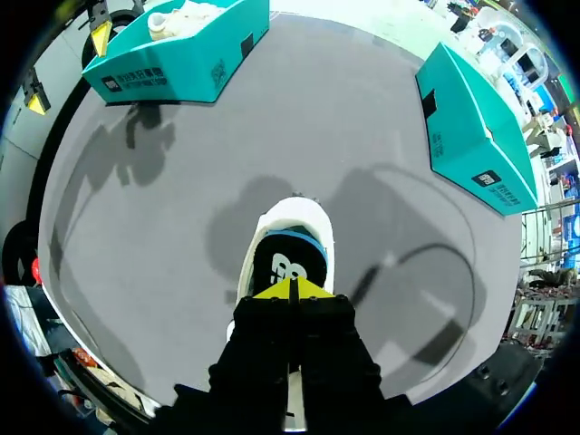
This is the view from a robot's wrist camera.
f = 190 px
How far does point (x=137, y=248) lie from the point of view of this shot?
About 21.6 cm
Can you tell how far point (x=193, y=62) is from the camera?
About 17.8 cm
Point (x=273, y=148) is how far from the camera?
About 26.1 cm
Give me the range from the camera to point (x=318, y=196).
About 25.3 cm
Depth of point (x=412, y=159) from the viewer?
About 28.0 cm
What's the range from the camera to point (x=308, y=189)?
About 25.4 cm
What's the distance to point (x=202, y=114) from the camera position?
About 26.4 cm
